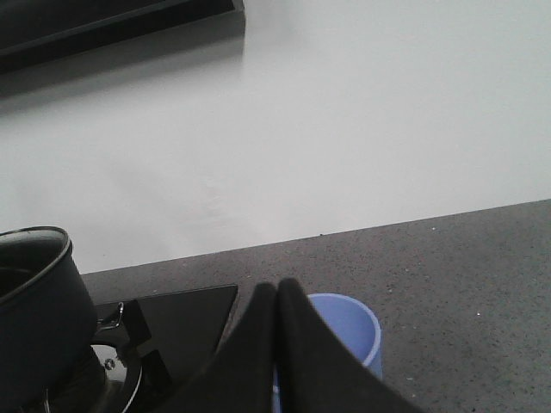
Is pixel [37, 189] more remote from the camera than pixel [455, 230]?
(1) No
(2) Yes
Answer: (2) Yes
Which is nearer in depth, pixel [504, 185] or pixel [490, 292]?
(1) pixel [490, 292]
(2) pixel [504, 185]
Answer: (1) pixel [490, 292]
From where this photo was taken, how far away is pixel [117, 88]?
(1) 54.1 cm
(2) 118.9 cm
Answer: (1) 54.1 cm
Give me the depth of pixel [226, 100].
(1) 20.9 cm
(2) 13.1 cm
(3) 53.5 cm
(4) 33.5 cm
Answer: (3) 53.5 cm
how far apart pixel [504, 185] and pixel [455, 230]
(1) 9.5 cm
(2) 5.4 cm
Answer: (1) 9.5 cm
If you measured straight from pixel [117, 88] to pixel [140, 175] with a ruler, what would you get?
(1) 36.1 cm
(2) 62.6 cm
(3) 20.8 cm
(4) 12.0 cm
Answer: (4) 12.0 cm
